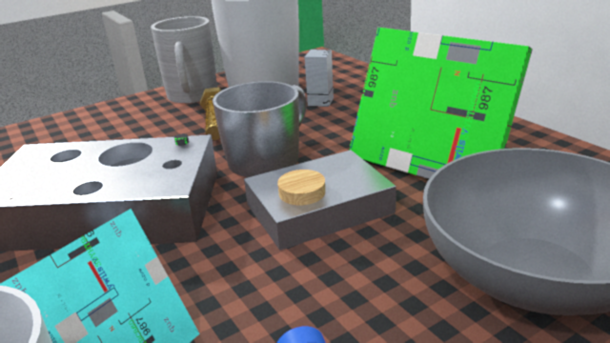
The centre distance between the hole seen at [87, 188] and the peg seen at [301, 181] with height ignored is 181 mm.
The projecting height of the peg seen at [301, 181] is 11 mm.
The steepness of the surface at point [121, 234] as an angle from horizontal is 63 degrees.
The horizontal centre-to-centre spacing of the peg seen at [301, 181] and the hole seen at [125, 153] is 177 mm.
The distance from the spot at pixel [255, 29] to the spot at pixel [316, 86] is 104 mm.
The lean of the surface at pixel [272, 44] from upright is 3 degrees.
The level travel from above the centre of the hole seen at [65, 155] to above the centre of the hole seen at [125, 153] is 59 mm.
